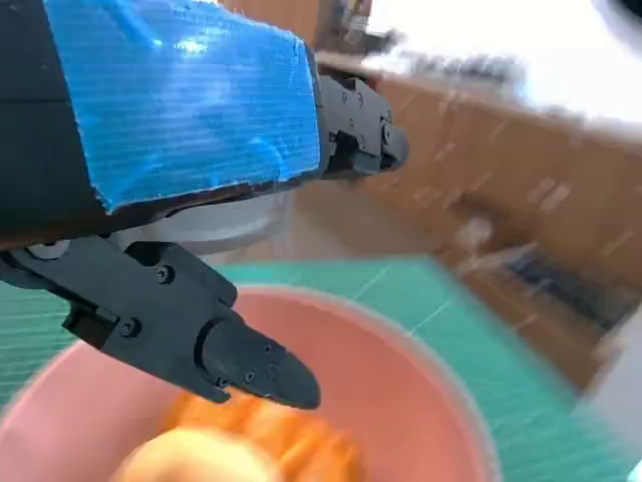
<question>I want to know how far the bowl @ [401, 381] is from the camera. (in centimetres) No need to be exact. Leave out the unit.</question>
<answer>23</answer>
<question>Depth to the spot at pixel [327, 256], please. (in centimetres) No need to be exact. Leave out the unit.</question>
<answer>185</answer>
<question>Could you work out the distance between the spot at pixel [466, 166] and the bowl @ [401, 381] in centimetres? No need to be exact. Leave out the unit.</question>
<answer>188</answer>
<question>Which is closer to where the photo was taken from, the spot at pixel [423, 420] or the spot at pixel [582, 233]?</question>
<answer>spot at pixel [423, 420]</answer>
